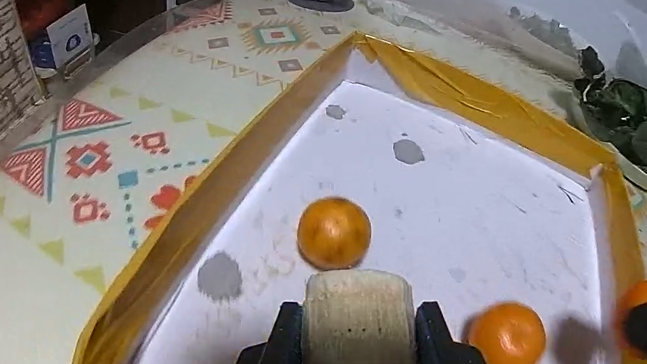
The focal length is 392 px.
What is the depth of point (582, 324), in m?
0.200
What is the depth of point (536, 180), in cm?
27.6
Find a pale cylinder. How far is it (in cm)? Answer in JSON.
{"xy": [359, 326], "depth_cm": 10.5}
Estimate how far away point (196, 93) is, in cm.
25.3
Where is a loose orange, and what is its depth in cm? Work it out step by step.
Pixel: (334, 233)
Edge pixels: (295, 236), (372, 229)
Apparent size = √((372 - 295)² + (236 - 229)²) = 77 px
Real size ≈ 3.4 cm
Distance = focal length · real size / apparent size = 392 · 3.4 / 77 = 17.3 cm
